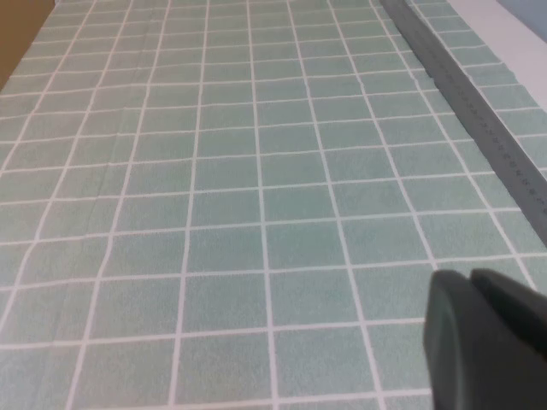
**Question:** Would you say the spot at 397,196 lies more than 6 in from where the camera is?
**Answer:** Yes.

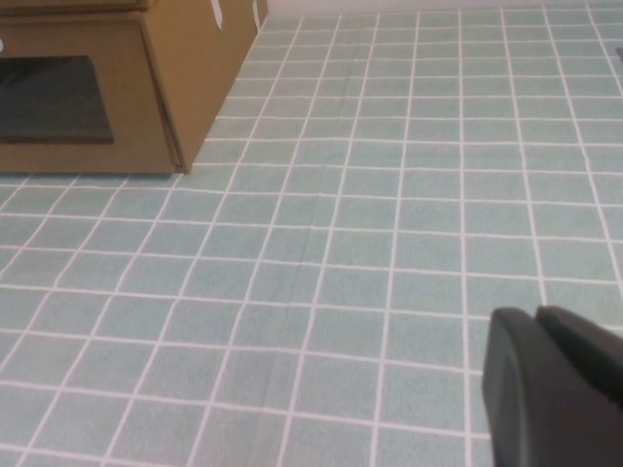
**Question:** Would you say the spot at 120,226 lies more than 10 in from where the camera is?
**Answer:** Yes.

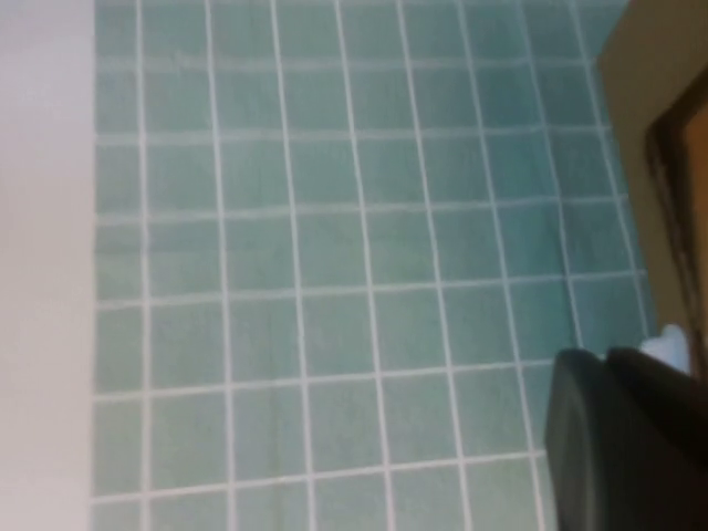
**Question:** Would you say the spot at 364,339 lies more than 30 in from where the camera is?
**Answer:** No.

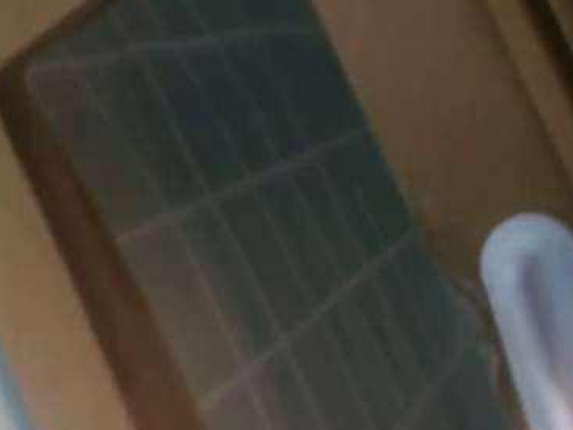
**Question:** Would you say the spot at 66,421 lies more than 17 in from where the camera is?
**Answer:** No.

